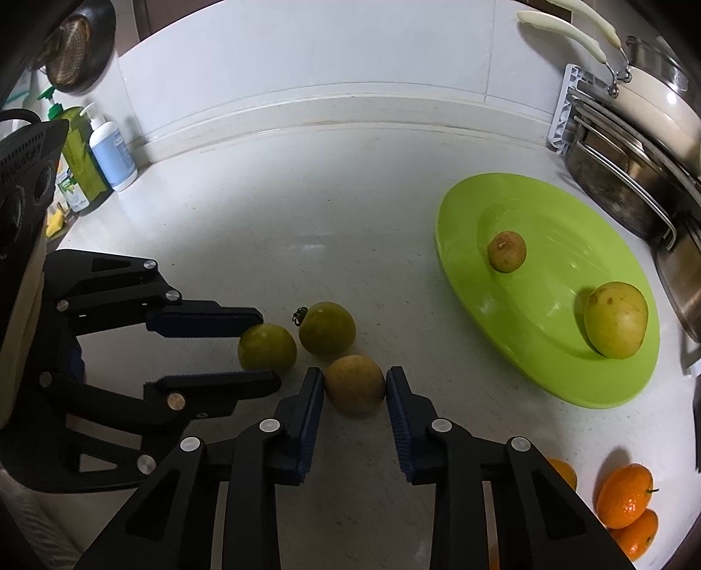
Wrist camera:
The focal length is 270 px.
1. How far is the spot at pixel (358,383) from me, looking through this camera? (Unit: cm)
10.7
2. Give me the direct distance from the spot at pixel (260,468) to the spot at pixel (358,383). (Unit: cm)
5.7
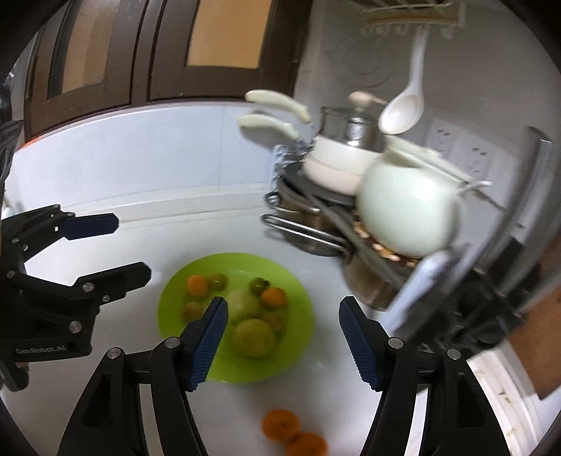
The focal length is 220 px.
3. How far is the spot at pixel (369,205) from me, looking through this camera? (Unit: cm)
24.7
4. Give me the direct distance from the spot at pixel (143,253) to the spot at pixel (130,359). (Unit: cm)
35.6
